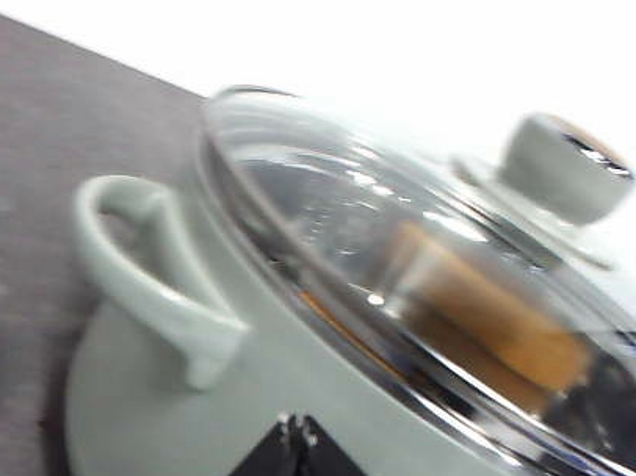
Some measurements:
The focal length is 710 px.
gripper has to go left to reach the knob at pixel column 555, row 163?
No.

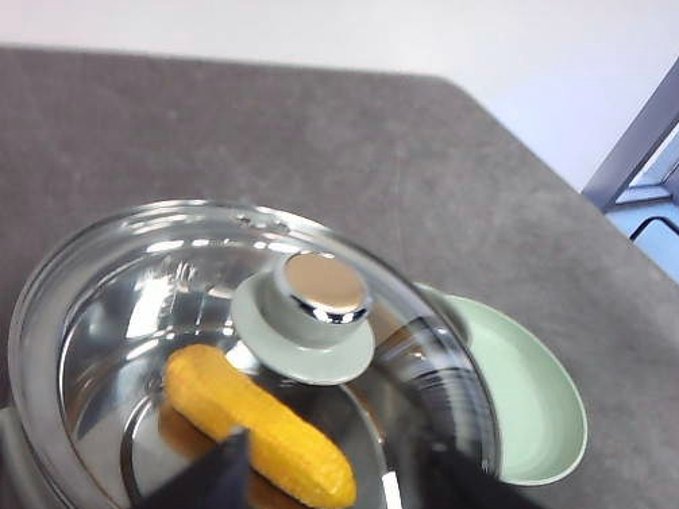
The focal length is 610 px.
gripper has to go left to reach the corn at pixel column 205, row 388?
Yes.

